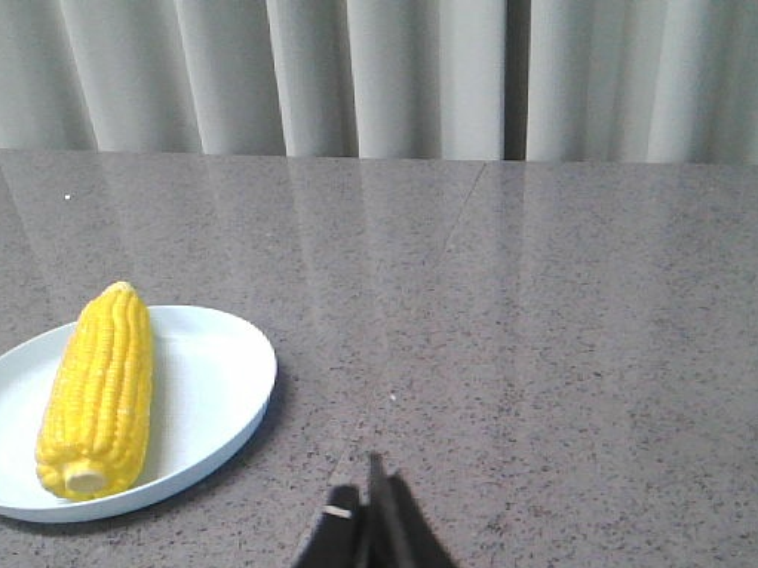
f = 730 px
the corn physical width: 52 mm.
dist the plate at (208,371) to the corn at (100,386): 87 mm.
